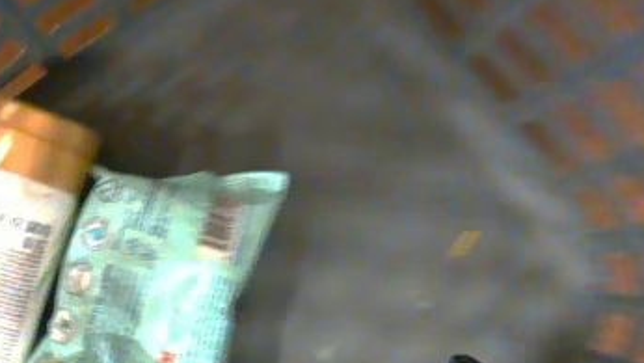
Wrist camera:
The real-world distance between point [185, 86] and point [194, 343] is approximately one hundred sixteen millimetres.
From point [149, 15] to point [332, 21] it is eighty-four millimetres.
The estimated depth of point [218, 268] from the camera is two hundred thirty-two millimetres.
